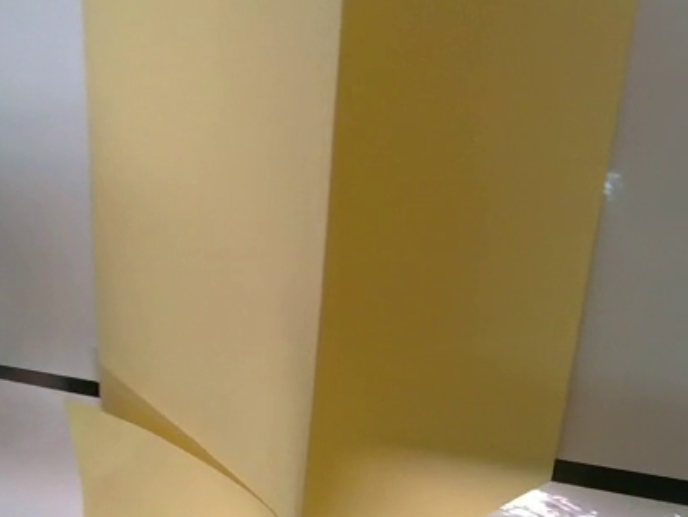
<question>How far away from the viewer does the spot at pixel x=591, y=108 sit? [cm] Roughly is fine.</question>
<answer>9cm</answer>
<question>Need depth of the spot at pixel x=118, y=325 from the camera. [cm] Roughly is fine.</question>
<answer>14cm</answer>
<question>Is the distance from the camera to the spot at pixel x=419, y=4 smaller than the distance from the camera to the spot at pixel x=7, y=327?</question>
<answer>yes</answer>
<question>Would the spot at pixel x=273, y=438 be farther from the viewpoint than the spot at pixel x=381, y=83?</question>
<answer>yes</answer>
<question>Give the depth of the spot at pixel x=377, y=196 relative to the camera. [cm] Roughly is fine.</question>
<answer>10cm</answer>
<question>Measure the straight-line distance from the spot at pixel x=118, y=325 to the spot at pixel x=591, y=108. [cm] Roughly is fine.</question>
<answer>10cm</answer>
